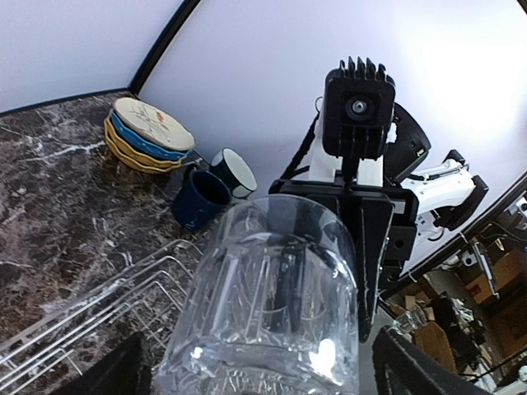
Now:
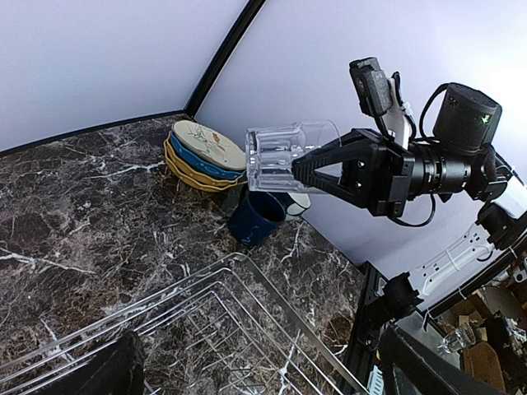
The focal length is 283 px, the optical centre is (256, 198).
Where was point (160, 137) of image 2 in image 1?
[100, 115]
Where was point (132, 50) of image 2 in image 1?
[75, 21]
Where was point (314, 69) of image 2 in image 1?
[266, 48]
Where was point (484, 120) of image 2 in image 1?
moved
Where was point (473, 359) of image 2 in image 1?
[423, 338]
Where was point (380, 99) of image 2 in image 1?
moved
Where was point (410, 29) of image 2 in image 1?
[369, 13]
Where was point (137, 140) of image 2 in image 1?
[76, 119]
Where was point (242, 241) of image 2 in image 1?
[186, 226]
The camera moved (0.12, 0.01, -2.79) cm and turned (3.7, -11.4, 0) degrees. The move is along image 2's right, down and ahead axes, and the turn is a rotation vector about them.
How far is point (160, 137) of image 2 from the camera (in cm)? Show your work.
In image 1: (100, 115)
Lens distortion: too large to triangulate
Depth by eye ≈ 65.3 cm
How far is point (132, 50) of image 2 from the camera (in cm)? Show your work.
In image 1: (75, 21)
Lens distortion: too large to triangulate
Depth by eye ≈ 49.6 cm
